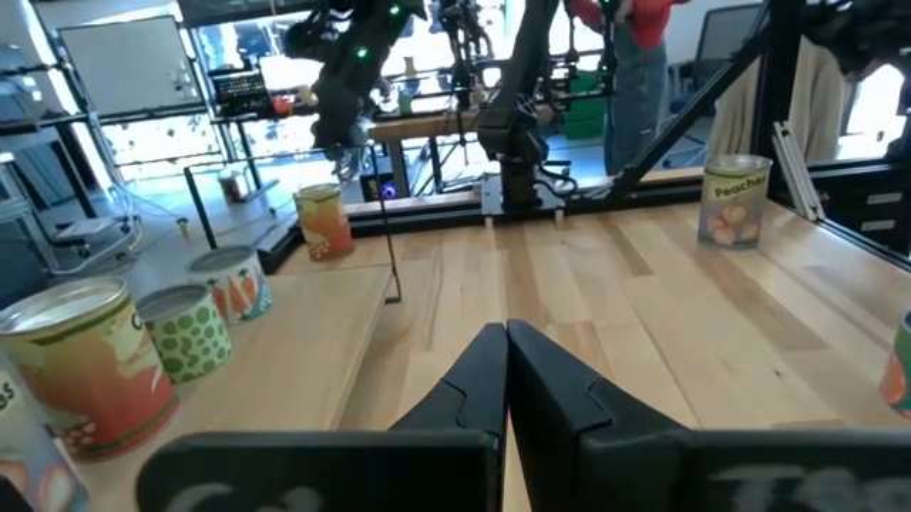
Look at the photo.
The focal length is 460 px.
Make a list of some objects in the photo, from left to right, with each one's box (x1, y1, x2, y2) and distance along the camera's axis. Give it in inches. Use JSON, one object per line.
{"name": "orange tin can", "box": [0, 276, 178, 461], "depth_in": 10.4}
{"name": "peach tin can", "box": [0, 353, 88, 512], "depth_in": 9.1}
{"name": "black drawer unit", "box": [0, 199, 50, 309], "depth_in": 104.3}
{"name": "whiteboard", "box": [60, 17, 202, 117], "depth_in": 131.8}
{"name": "wooden board", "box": [77, 267, 390, 512], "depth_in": 14.1}
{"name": "green tin can", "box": [137, 284, 232, 384], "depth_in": 13.6}
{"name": "orange tin can", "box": [295, 183, 354, 262], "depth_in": 25.3}
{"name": "wooden board", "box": [342, 203, 911, 430], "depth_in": 15.5}
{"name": "wooden board", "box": [344, 192, 480, 215], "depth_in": 31.6}
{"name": "wooden board", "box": [579, 166, 703, 189], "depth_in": 29.6}
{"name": "black office chair", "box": [663, 3, 762, 168], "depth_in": 128.5}
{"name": "green tin can", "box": [697, 155, 772, 249], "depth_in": 20.1}
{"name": "beige jacket", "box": [707, 38, 847, 162], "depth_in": 74.7}
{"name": "black drawer unit", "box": [813, 169, 911, 255], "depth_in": 26.7}

